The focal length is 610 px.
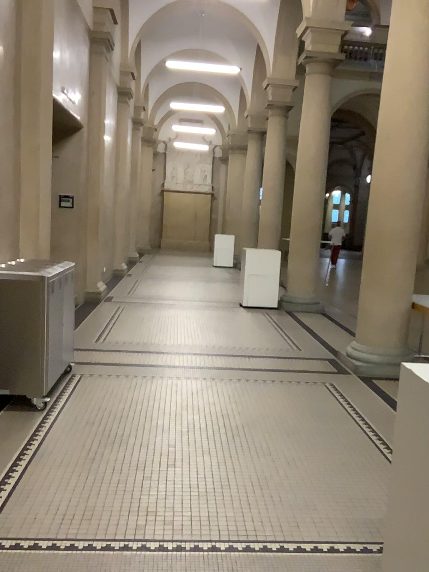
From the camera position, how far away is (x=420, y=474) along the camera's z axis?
6.47 ft

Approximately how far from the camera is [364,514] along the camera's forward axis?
309cm

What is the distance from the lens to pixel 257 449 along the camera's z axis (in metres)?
3.90

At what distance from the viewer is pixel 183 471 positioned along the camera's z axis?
3.50 m

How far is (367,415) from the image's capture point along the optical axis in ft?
15.3

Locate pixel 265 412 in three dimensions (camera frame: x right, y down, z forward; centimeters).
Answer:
(40, 98, 463)

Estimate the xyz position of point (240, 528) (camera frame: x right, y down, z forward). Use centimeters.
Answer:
(13, 117, 289)

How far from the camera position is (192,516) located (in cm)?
298

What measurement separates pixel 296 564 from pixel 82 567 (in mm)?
911

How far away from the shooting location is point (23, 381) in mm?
4434

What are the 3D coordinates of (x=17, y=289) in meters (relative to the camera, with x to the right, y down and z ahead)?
(-1.39, 0.02, 4.32)

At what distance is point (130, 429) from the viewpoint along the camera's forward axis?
414cm

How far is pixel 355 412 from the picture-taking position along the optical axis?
4729 mm
